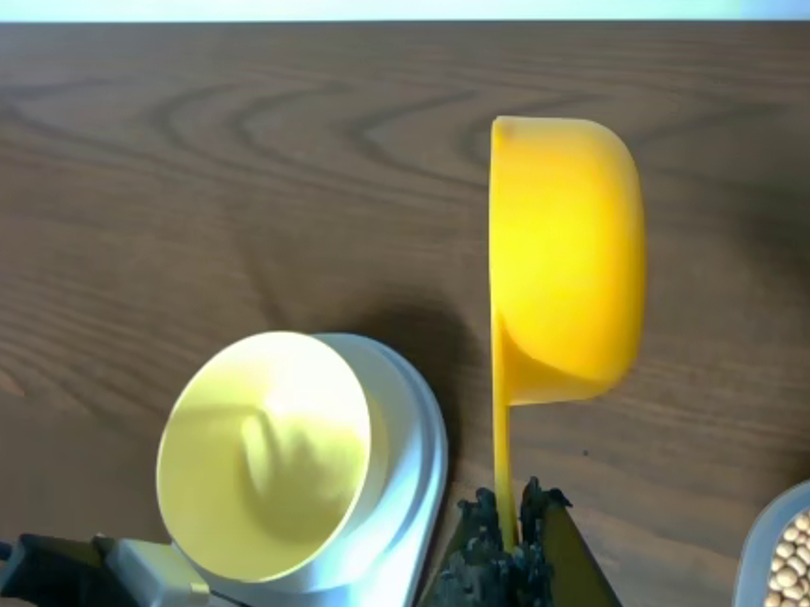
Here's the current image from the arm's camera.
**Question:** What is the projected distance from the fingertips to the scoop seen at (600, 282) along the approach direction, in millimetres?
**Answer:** 29

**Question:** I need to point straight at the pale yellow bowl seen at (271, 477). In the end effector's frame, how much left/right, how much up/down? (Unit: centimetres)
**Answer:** 12.5 to the left, then 14.0 down

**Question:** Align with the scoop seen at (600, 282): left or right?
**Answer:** right

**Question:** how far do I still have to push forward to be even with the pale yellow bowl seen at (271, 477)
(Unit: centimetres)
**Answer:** 19.8

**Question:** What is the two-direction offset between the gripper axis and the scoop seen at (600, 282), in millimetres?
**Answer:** 18 to the right, then 35 up

